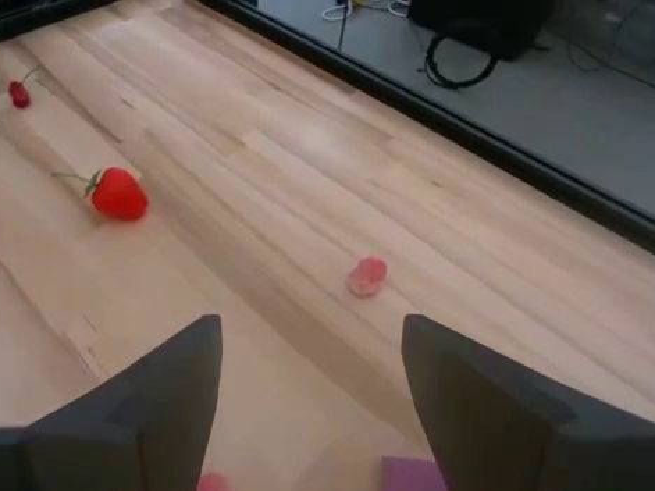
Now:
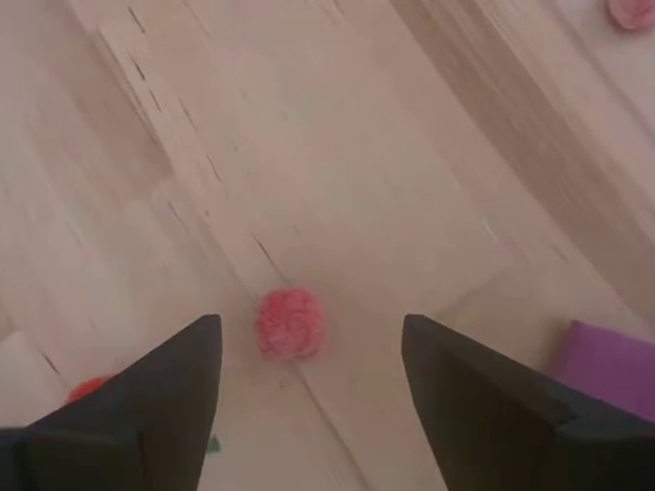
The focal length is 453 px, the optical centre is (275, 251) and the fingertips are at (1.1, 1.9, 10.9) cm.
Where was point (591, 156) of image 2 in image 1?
[364, 359]
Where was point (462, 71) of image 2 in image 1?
[282, 322]
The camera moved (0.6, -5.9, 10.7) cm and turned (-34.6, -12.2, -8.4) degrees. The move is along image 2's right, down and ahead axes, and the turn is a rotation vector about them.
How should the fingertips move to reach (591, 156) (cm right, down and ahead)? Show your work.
Match in image 1: (364, 359)
Lens distortion: small
Corrected for the turn = (364, 359) rotated by (34.6, 12.2, 8.4) degrees = (481, 95)
Disparity in x = 481 - 591 = -110 px
Pixels from centre = 481 - 275 = 206 px
Depth = (focal length × move right - pixels from centre × move ahead) / disparity = (453 × 0.6 - 206 × 10.7) / (-110) = (271.8 - 2204.2) / (-110) = -1932.4 / (-110) = 17.6 cm
Right of the camera ≈ 12.5 cm
Down from the camera ≈ -3.7 cm
Offset = (right, down, depth) - fingertips = (12.5, -3.7, 17.6) - (1.1, 1.9, 10.9) = (11.4, -5.6, 6.7) cm
Is that point where the fingertips would close? no
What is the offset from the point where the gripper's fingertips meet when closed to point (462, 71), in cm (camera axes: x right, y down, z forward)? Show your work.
Match in image 1: (282, 322)
Lens distortion: small
Corrected for the turn = (282, 322) rotated by (34.6, 12.2, 8.4) degrees = (399, 39)
Disparity in x = 399 - 462 = -63 px
Pixels from centre = 399 - 275 = 124 px
Depth = (focal length × move right - pixels from centre × move ahead) / disparity = (453 × 0.6 - 124 × 10.7) / (-63) = (271.8 - 1326.8) / (-63) = -1055 / (-63) = 16.7 cm
Right of the camera = (x - centre x) × depth / focal length = (462 - 275) × 16.7 / 453 = 6.9 cm
Down from the camera = (y - centre y) × depth / focal length = (71 - 251) × 16.7 / 453 = -6.6 cm
Offset = (right, down, depth) - fingertips = (6.9, -6.6, 16.7) - (1.1, 1.9, 10.9) = (5.8, -8.5, 5.8) cm
Is that point where the fingertips would close? no
